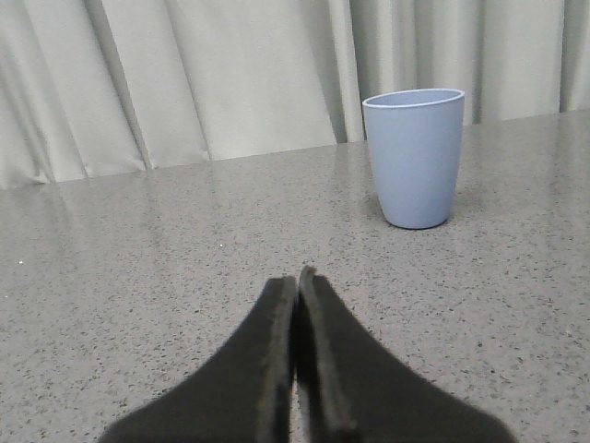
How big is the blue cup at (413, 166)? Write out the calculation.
Actual span ≈ 12.1 cm
Edge pixels: (413, 90), (413, 228)
Apparent span = 228 − 90 = 138 px
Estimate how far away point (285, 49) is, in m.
0.63
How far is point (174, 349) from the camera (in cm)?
26.7
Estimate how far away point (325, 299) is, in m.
0.10
